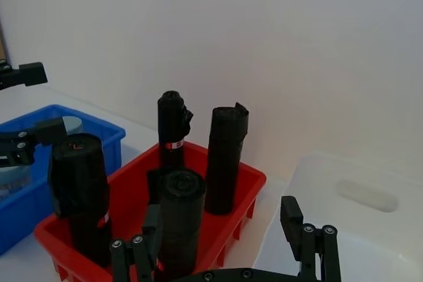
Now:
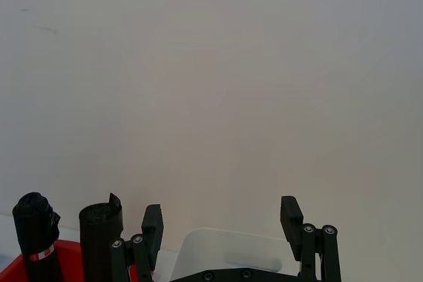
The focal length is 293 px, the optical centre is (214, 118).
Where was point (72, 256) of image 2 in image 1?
[195, 155]
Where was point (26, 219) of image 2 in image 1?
[167, 110]
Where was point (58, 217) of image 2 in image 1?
[192, 115]
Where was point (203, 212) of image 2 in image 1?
[315, 143]
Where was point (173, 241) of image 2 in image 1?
[278, 168]
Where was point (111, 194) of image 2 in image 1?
[237, 103]
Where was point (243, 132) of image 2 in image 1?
[378, 60]
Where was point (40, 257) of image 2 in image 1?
[173, 146]
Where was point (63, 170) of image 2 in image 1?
[188, 86]
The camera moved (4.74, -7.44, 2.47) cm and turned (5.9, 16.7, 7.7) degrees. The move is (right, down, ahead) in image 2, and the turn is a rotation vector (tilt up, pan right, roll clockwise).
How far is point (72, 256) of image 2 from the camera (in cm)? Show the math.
Match in image 1: (195, 155)
Lens distortion: small
Corrected for the turn = (195, 155) rotated by (-5.9, -16.7, -7.7) degrees = (112, 198)
Shift in y = 198 − 256 = -58 px
Pixels from centre = 198 − 118 = 80 px
Depth = (focal length × move down − pixels from centre × move ahead) ÷ shift = (293 × (-7.44) − 80 × 2.47) ÷ (-58) = (-2179.92 − 197.6) ÷ (-58) = -2377.52 ÷ (-58) = 41.0 cm
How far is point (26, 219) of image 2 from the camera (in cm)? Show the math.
Match in image 1: (167, 110)
Lens distortion: small
Corrected for the turn = (167, 110) rotated by (-5.9, -16.7, -7.7) degrees = (74, 154)
Shift in y = 154 − 219 = -65 px
Pixels from centre = 154 − 118 = 36 px
Depth = (focal length × move down − pixels from centre × move ahead) ÷ shift = (293 × (-7.44) − 36 × 2.47) ÷ (-65) = (-2179.92 − 88.92) ÷ (-65) = -2268.84 ÷ (-65) = 34.9 cm
